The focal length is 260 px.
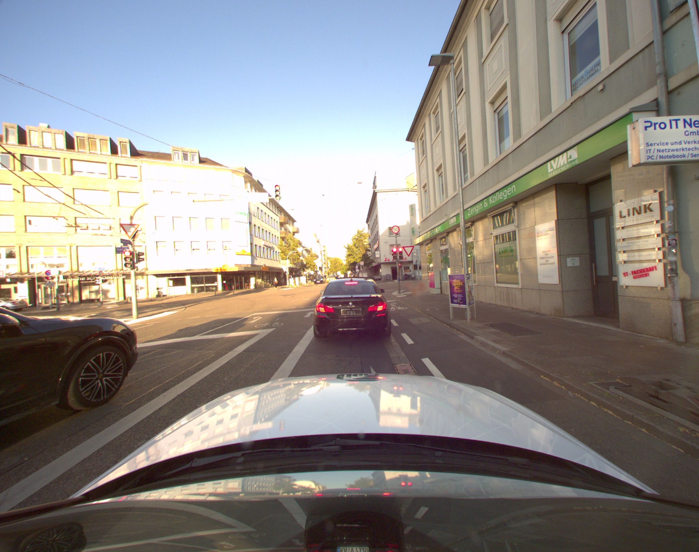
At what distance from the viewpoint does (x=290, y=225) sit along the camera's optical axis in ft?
210

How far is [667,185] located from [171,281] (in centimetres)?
3987

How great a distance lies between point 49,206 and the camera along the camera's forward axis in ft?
91.3

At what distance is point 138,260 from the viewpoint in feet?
102

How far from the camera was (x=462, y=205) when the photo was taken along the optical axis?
7115 mm

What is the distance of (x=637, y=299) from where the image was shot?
184 inches

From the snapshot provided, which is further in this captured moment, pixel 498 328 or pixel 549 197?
pixel 549 197

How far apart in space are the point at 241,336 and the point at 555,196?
28.6ft

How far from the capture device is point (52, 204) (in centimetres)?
2791

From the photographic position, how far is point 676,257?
4.11 metres

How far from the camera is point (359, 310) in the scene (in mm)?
5707

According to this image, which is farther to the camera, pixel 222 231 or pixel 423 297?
pixel 222 231

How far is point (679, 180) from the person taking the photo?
158 inches

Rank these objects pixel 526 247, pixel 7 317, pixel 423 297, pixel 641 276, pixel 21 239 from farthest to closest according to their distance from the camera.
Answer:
pixel 21 239 > pixel 423 297 > pixel 526 247 > pixel 641 276 > pixel 7 317

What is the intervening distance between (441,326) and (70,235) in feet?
131

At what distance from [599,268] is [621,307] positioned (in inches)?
63.7

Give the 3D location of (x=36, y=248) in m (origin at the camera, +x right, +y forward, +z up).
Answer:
(-33.33, 27.46, 2.71)

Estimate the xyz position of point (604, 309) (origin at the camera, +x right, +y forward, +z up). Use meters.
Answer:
(5.83, 6.09, -0.80)

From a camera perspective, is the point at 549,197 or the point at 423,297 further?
the point at 423,297

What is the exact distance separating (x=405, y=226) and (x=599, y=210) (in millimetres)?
41542

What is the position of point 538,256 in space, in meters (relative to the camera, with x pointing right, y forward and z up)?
(4.97, 7.07, 0.46)

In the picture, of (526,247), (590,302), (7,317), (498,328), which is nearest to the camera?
(7,317)

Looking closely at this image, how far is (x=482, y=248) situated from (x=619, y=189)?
5.30m
